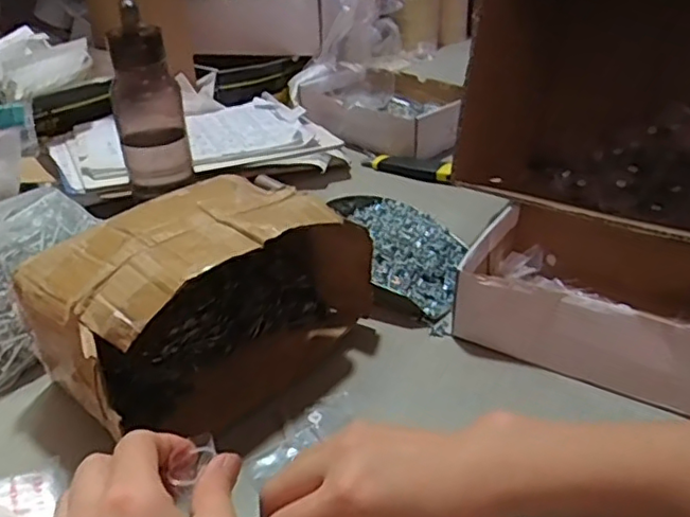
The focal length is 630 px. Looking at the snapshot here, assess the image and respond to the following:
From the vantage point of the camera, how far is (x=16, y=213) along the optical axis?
570 mm

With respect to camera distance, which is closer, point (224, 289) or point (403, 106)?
point (224, 289)

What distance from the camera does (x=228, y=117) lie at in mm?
915

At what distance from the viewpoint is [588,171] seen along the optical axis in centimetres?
70.4

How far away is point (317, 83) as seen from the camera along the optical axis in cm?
95.0

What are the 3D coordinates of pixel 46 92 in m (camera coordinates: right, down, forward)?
(-0.392, -0.218, 0.826)

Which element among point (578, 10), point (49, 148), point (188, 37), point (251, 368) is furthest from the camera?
point (188, 37)

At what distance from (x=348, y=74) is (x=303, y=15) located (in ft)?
0.438

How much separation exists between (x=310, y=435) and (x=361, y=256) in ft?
0.509

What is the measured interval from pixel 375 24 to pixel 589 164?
0.647 m

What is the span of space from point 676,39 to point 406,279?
49.2cm

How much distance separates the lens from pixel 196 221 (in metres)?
0.458

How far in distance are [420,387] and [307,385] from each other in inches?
3.51

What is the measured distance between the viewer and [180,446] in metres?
0.357

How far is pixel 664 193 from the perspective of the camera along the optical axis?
0.642 m

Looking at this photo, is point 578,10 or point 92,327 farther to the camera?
point 578,10

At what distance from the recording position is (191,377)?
1.620ft

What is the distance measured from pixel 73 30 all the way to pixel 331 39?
42.6 centimetres

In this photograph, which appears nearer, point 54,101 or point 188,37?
point 54,101

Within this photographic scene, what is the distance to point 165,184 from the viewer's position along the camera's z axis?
67.8 cm

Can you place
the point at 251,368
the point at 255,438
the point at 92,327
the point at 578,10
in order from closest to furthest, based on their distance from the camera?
the point at 92,327 < the point at 255,438 < the point at 251,368 < the point at 578,10

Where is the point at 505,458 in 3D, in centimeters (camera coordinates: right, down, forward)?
(8.5, 10.6, 33.6)

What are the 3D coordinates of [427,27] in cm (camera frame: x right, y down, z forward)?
(18.8, -52.7, 140.8)
